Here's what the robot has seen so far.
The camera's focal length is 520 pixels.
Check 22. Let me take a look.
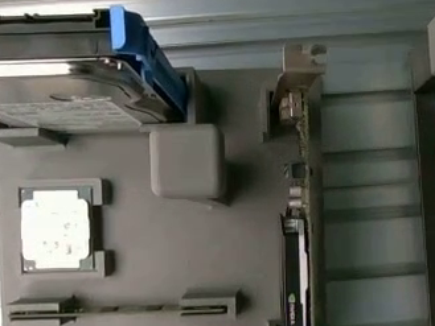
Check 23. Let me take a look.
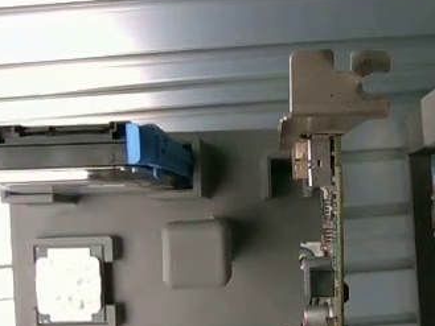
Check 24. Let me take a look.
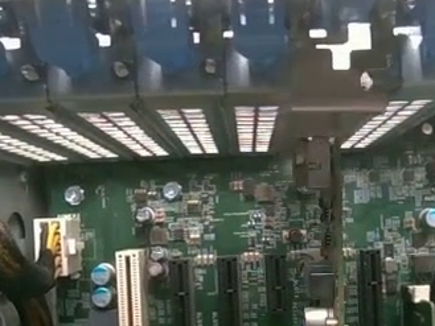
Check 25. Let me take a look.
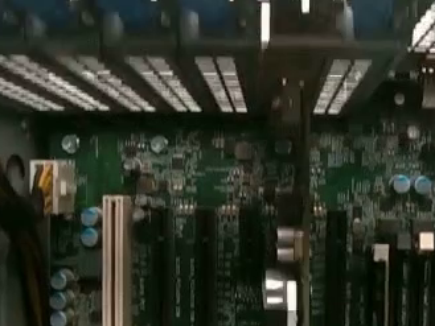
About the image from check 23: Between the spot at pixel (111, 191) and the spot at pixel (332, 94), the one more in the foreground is the spot at pixel (332, 94).
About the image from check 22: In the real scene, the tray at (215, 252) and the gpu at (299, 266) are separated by ninety-three millimetres, point to point.
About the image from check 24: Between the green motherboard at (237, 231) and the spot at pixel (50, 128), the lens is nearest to the spot at pixel (50, 128).
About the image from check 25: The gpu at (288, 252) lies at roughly one hundred eighty-four millimetres from the camera.
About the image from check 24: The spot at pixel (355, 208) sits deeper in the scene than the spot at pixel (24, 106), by ninety-four millimetres.
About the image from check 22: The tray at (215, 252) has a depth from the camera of three hundred forty-eight millimetres.
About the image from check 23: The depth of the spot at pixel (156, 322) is three hundred sixty-seven millimetres.
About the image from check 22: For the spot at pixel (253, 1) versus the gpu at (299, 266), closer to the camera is the gpu at (299, 266).
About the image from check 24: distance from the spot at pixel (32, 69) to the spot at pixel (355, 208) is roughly one hundred fifty millimetres
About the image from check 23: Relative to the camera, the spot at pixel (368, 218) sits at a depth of three hundred sixty millimetres.
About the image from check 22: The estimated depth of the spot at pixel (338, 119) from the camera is three hundred fifty-two millimetres.
